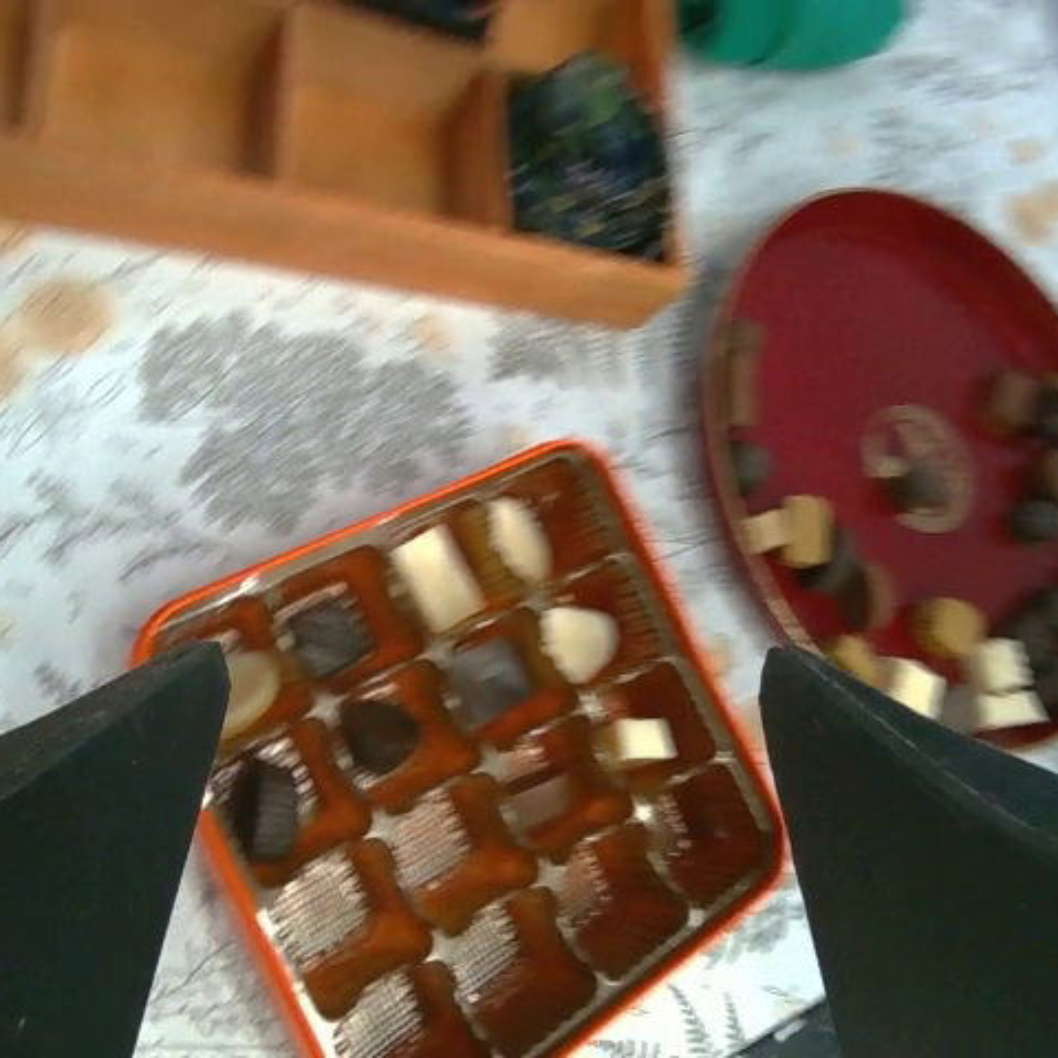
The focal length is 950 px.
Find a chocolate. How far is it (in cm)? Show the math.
Location: (382, 732)
Edges: (346, 702), (404, 760)
Span in pixels = √((404 - 346)² + (760 - 702)²) = 82 px
Real span ≈ 2.9 cm
Depth = focal length × real span / span in pixels = 950 × 2.9 / 82 = 33.6 cm
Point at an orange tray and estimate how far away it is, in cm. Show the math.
Location: (459, 931)
Edges: (228, 896), (703, 668)
Span in pixels = √((703 - 228)² + (896 - 668)²) = 527 px
Real span ≈ 18.4 cm
Depth = focal length × real span / span in pixels = 950 × 18.4 / 527 = 33.2 cm
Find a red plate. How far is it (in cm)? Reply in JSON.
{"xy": [902, 309], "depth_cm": 52.9}
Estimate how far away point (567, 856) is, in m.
0.345
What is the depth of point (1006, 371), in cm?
53.1
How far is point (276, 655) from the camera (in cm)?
32.5
